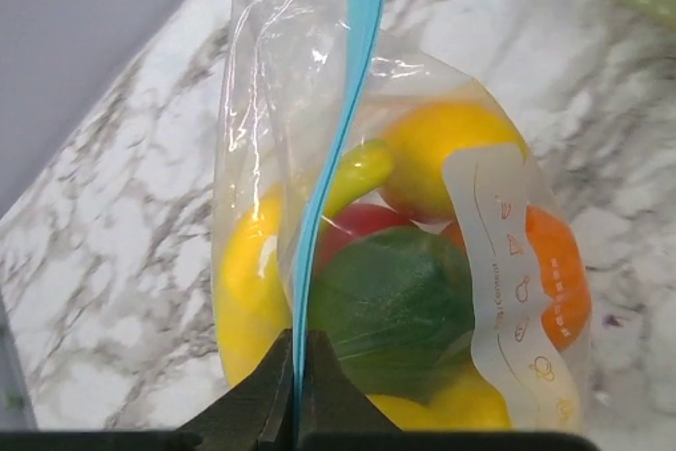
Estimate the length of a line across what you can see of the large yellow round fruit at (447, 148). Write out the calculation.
Actual size: about 5.4 cm
Edge pixels: (386, 202), (492, 110)
Apparent size = sqrt((492 - 386)^2 + (202 - 110)^2) = 140 px
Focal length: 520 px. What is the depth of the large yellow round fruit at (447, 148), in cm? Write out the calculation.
Depth = focal length * actual size / apparent size = 520 * 5.4 / 140 = 20.1 cm
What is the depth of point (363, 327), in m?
0.16
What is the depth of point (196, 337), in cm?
47.0
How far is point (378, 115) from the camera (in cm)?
20.2
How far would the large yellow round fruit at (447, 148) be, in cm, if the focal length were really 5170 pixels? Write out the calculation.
Depth = focal length * actual size / apparent size = 5170 * 5.4 / 140 = 199.4 cm
